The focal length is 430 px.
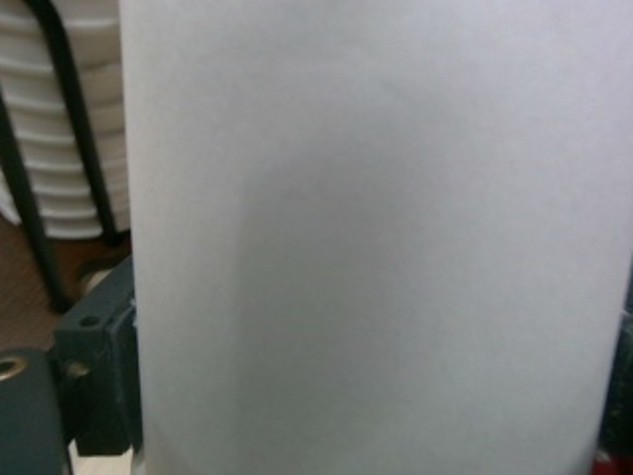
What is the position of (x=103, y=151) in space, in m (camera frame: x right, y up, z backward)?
(-0.081, 0.033, -0.160)

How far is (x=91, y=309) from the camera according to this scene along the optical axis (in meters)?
0.07

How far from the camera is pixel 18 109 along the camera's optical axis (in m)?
0.14

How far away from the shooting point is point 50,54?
0.12 meters

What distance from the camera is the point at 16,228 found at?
0.611 feet

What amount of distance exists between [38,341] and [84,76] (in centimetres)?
10.0

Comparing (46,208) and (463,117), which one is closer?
(463,117)

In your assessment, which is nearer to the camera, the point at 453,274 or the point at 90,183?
the point at 453,274

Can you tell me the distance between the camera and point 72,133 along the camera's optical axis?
0.490 feet

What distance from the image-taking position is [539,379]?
0.176 feet

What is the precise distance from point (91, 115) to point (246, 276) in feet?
0.42

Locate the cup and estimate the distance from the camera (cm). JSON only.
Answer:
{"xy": [396, 238], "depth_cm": 4.6}

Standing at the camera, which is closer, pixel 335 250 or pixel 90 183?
pixel 335 250

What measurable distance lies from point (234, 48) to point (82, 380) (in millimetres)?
53

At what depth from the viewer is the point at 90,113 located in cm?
14.5

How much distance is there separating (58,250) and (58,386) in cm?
14.7

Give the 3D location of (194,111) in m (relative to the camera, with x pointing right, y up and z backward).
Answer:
(-0.014, 0.014, -0.048)

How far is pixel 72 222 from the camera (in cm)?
18.3
